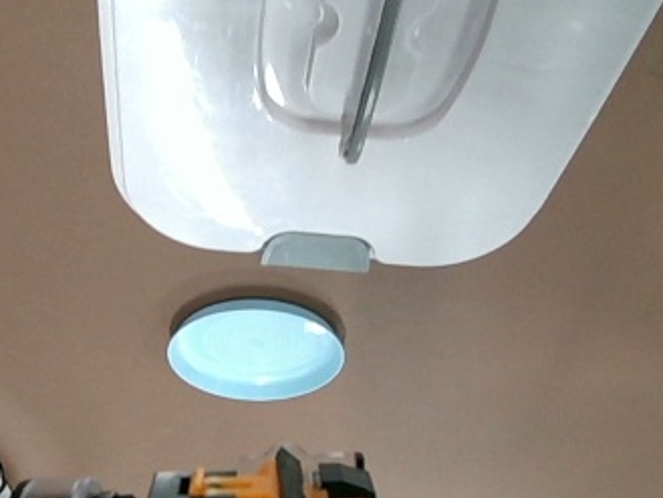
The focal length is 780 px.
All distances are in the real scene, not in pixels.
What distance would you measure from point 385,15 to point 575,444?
863 millimetres

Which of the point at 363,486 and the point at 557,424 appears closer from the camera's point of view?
the point at 363,486

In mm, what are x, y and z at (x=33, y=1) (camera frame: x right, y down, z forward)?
(-196, -164, 500)

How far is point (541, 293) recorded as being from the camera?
787mm

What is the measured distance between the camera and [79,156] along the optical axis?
0.61 meters

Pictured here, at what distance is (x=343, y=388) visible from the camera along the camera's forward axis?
0.93 m

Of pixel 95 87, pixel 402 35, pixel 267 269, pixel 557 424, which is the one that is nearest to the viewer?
pixel 402 35

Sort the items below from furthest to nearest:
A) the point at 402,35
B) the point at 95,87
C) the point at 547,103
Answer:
the point at 95,87, the point at 547,103, the point at 402,35

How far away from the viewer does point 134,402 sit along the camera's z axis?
943 mm

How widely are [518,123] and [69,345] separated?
604 mm

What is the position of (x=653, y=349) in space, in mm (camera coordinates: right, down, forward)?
(348, 110, 883)

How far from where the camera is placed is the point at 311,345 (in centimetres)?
83.2

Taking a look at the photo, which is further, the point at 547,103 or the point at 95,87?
the point at 95,87

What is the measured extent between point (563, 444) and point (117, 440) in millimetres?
598

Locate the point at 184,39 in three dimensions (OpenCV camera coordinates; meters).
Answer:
(-0.067, -0.095, 0.350)

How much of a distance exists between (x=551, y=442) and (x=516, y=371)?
0.21 m

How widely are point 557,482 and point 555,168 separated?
876 mm

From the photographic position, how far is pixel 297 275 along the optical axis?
747 mm

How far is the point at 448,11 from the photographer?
346 mm

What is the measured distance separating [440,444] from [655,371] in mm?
289

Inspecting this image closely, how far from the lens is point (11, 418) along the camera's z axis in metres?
0.97

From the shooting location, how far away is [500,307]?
804 mm
